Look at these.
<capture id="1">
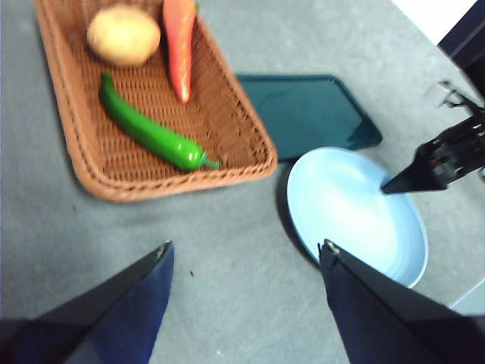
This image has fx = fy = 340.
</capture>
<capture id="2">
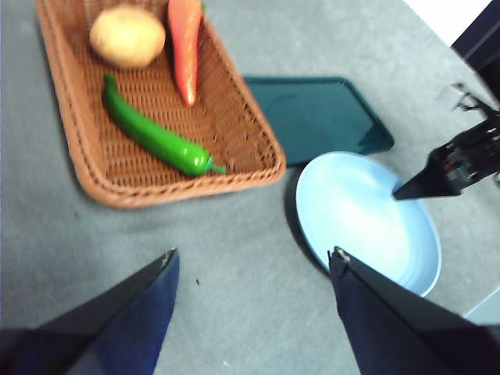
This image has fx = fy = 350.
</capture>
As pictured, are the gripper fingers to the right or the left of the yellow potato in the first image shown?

right

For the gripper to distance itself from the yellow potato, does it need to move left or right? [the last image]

right

